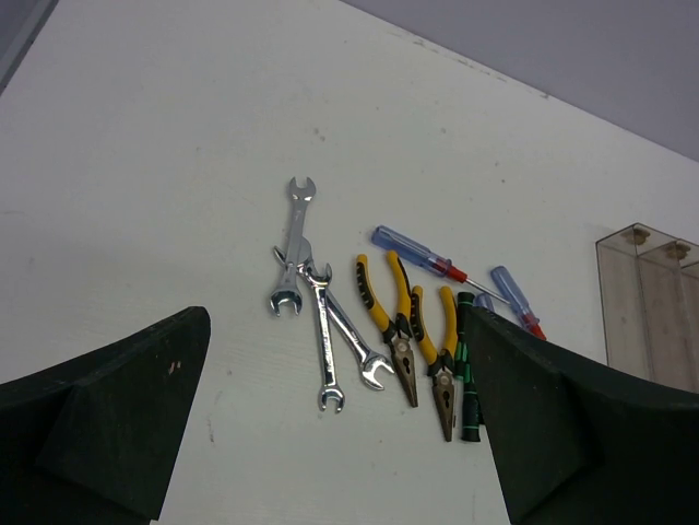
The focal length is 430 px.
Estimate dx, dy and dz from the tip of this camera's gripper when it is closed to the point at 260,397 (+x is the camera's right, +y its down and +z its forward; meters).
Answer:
(-0.076, 0.098, 0.229)

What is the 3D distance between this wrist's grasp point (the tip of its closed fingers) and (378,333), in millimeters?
295

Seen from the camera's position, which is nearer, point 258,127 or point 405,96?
point 258,127

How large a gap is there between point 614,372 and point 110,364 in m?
0.11

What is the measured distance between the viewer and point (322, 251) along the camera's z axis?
17.59 inches

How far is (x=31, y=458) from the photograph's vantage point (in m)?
0.07

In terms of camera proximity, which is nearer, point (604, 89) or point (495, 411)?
point (495, 411)

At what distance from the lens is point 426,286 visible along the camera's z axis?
0.48 meters

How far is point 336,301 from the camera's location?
0.43 m

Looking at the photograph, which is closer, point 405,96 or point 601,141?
point 405,96

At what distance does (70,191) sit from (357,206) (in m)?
0.28

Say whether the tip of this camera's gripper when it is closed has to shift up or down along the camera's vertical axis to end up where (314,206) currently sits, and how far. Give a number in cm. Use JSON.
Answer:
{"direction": "up", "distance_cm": 8.4}

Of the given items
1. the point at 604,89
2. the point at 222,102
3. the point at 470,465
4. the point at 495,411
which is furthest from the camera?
the point at 604,89

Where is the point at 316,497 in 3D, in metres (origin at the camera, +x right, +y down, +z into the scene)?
(-0.031, 0.198, 0.368)

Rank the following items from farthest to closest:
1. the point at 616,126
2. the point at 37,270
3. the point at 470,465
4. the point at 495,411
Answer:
the point at 616,126 > the point at 470,465 > the point at 37,270 > the point at 495,411

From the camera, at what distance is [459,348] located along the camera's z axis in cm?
45.9

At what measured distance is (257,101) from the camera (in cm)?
48.0

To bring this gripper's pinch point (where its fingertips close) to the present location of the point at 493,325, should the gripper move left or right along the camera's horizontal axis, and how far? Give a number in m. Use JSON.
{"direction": "right", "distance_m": 0.047}

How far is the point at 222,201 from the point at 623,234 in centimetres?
52.8

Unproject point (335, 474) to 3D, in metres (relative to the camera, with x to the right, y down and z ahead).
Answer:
(-0.015, 0.183, 0.380)

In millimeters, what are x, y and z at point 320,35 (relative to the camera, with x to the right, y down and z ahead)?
(-41, -301, 548)

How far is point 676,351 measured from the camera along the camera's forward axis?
0.59m

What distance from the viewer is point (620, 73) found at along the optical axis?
2.126 ft

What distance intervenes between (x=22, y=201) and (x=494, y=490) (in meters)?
0.52

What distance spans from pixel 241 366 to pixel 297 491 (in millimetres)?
117

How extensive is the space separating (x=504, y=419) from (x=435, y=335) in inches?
13.88

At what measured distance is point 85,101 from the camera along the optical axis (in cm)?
41.0
